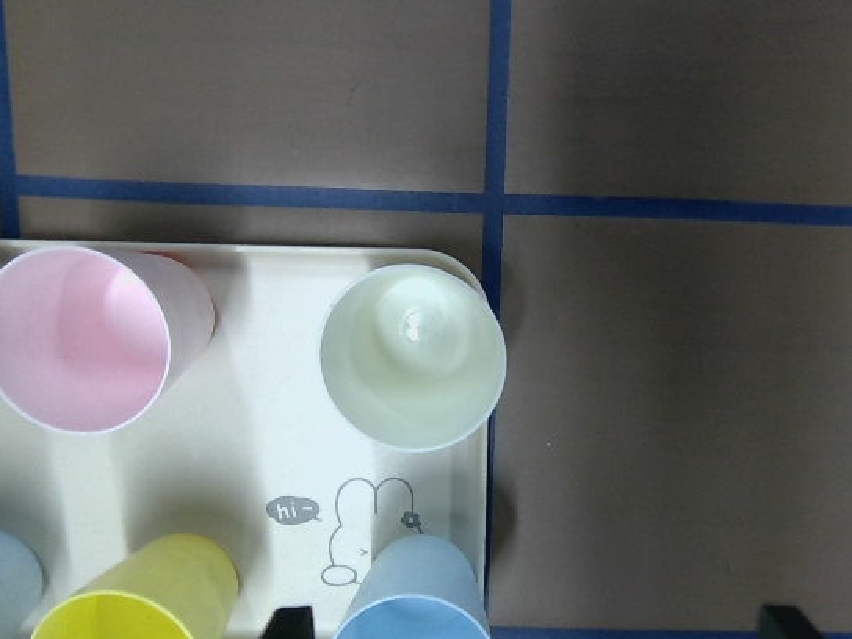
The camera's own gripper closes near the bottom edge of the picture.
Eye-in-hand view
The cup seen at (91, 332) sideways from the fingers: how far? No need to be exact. I'd say 20 cm to the left.
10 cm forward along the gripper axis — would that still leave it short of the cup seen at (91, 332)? Yes
